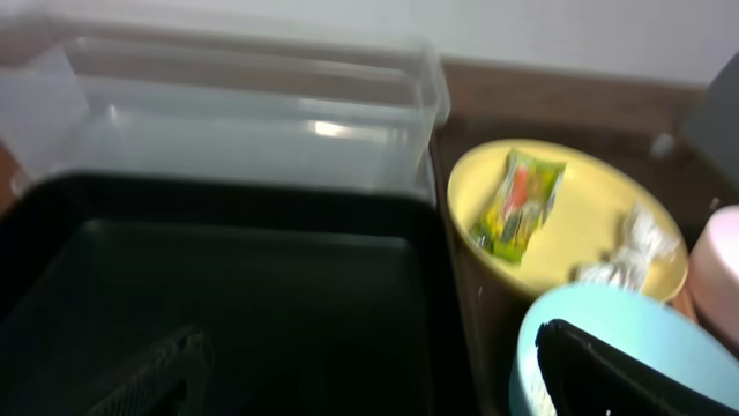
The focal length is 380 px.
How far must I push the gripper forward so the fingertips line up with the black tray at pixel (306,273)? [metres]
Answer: 0.139
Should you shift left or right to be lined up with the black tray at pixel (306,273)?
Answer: left
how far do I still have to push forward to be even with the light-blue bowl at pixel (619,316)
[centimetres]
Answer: 10.4
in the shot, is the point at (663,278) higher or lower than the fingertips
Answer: higher
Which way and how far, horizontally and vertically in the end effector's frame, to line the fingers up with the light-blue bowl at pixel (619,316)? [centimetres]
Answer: 15.1 to the right and 8.6 down
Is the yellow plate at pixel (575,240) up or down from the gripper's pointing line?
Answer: down
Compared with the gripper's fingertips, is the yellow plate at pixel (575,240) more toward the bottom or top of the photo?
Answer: top
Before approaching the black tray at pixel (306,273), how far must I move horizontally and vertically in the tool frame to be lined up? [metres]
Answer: 0.044 to the left and 0.079 down
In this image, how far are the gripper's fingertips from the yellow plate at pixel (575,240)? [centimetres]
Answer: 26.6
